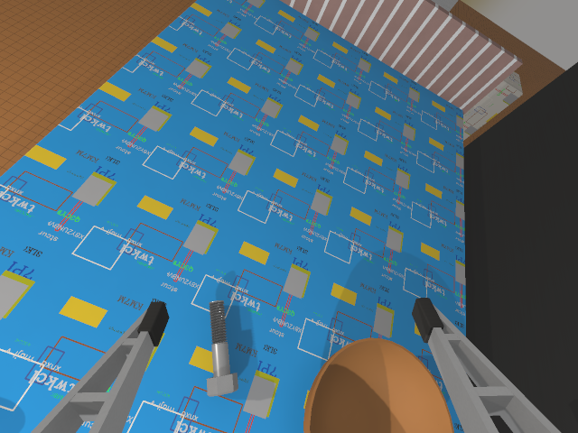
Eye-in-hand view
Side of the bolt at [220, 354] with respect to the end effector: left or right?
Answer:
left
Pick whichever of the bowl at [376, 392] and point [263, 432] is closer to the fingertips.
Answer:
point [263, 432]
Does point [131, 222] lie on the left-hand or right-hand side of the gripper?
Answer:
left
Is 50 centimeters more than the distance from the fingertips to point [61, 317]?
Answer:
Yes
